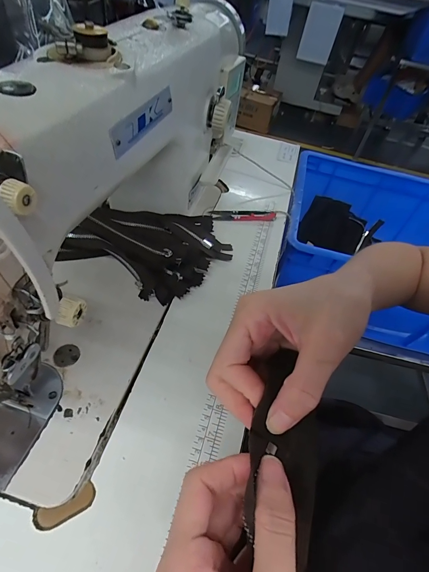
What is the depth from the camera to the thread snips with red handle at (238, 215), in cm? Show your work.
Opposite edges: (209, 214), (276, 215)
True span across the view ≈ 10.3 cm
Apparent span = √((276 - 209)² + (215 - 214)²) = 67 px
Focal length ≈ 310 px
Depth = focal length × true span / apparent span = 310 × 10.3 / 67 = 47.7 cm
